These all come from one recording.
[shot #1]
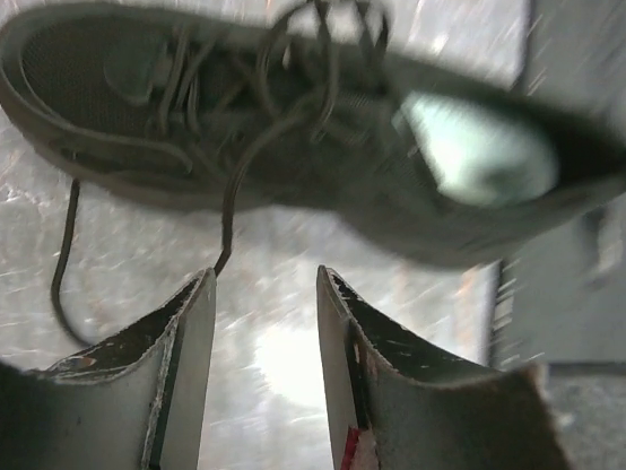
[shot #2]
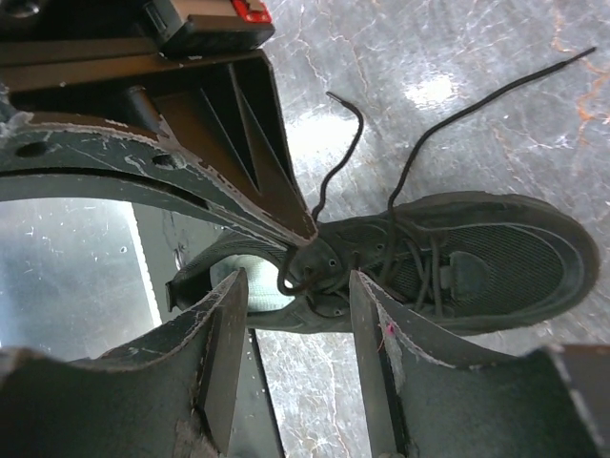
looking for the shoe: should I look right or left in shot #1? left
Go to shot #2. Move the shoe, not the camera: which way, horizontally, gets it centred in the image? left
